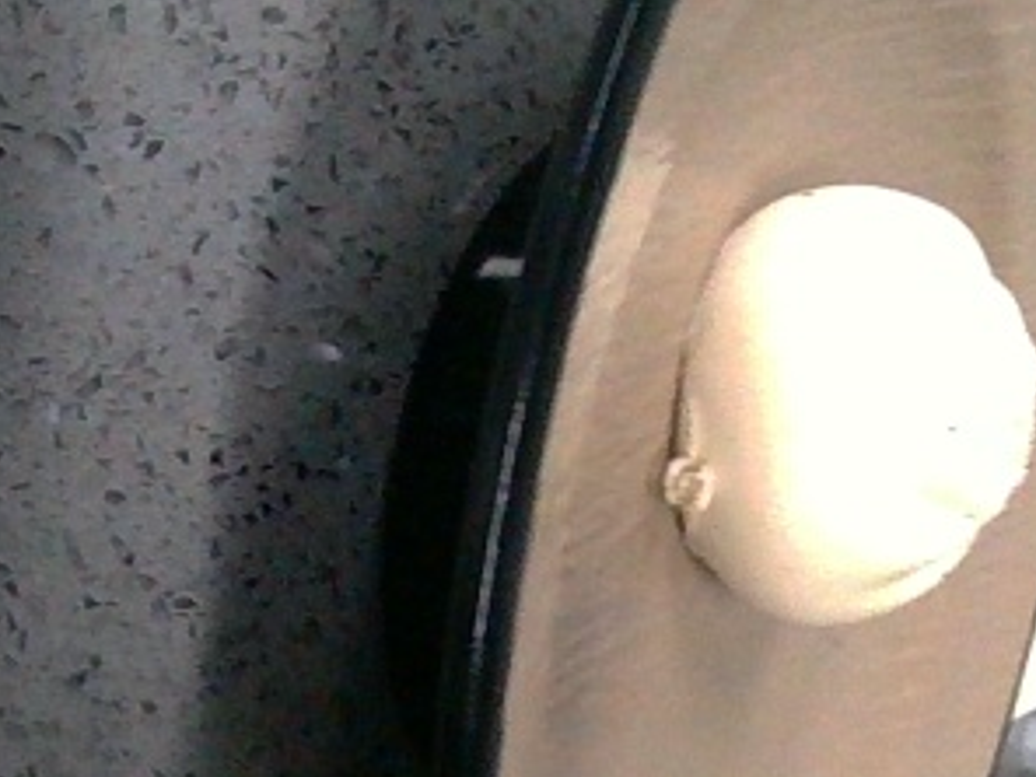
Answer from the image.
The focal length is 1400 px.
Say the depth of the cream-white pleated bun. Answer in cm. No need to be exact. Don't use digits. sixteen centimetres
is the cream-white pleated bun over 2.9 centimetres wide yes
